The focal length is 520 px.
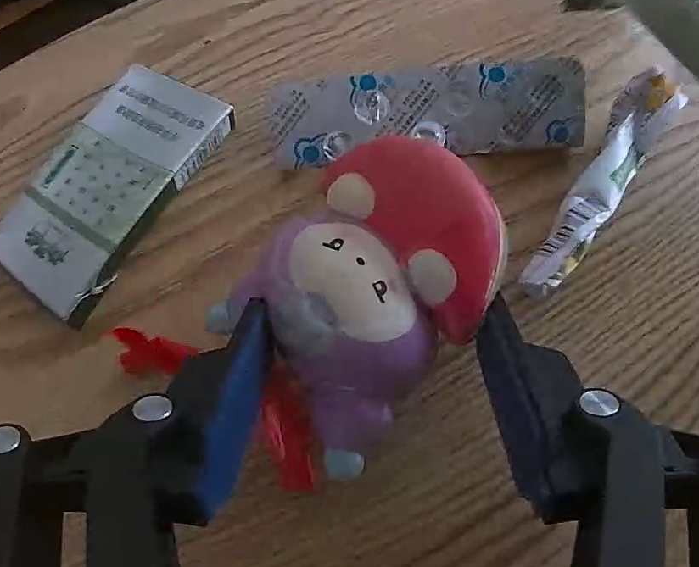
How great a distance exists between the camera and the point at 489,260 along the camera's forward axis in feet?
0.367

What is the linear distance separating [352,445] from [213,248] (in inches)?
3.35

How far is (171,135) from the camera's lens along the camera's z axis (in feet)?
0.588

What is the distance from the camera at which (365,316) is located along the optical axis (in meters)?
0.111

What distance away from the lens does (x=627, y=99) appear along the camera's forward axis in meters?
0.170

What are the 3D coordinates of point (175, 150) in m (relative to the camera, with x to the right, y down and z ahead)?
(-0.063, -0.046, 0.176)

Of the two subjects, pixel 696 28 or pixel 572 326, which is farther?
pixel 572 326

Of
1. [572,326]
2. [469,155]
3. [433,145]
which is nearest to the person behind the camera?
[433,145]

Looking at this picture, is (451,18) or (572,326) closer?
(572,326)

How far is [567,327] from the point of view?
0.485 ft

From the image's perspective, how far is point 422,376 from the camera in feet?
0.388

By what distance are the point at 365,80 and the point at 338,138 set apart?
2.1 cm

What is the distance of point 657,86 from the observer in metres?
0.164

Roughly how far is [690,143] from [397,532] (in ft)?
0.589

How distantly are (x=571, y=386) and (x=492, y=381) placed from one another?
0.020 meters

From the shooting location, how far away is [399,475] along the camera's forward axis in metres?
0.134

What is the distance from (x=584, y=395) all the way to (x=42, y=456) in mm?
92

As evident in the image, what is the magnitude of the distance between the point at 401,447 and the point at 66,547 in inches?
4.17

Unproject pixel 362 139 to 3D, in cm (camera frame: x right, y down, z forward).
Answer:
(0.4, -4.7, 16.7)

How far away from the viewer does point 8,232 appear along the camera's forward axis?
0.165 meters

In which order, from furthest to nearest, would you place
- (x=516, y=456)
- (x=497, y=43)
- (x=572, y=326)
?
(x=497, y=43) → (x=572, y=326) → (x=516, y=456)

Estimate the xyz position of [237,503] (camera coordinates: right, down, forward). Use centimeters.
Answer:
(-3.0, 6.2, 13.3)

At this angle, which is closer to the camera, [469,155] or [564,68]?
[564,68]
